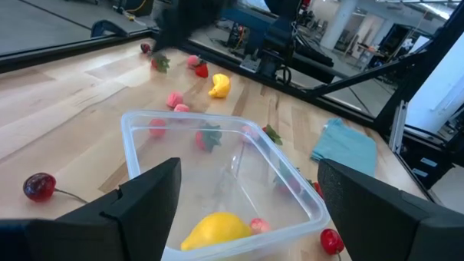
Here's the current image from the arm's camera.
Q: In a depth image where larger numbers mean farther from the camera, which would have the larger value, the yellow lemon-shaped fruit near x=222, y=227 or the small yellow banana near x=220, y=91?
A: the small yellow banana
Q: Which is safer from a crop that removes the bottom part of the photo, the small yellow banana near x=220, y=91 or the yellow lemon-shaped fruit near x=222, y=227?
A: the small yellow banana
